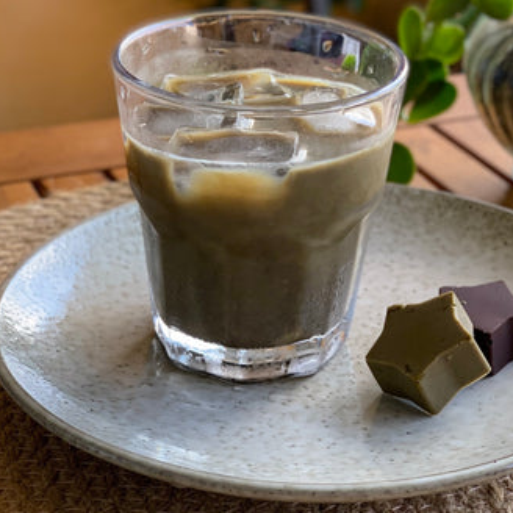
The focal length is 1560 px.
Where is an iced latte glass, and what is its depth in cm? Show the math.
Pixel: (257, 180)
Edges: (247, 380), (263, 11)
Apparent span = √((263 - 247)² + (380 - 11)²) = 369 px
Actual span ≈ 10.3 cm
Distance from the camera = focal length × actual span / apparent span = 1560 × 10.3 / 369 = 43.5 cm
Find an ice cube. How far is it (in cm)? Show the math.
Pixel: (235, 146)
Edges: (169, 143), (296, 147)
Apparent span = √((296 - 169)² + (147 - 143)²) = 127 px
Actual span ≈ 3.3 cm
Distance from the camera = focal length × actual span / apparent span = 1560 × 3.3 / 127 = 40.5 cm
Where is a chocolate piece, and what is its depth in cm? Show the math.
Pixel: (427, 352)
Edges: (380, 385), (469, 322)
Apparent span = √((469 - 380)² + (385 - 322)²) = 109 px
Actual span ≈ 2.9 cm
Distance from the camera = focal length × actual span / apparent span = 1560 × 2.9 / 109 = 41.5 cm
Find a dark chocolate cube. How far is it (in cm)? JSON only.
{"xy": [498, 321], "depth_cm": 43.5}
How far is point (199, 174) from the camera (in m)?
0.410
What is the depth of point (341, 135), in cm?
41.4
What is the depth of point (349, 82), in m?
0.460
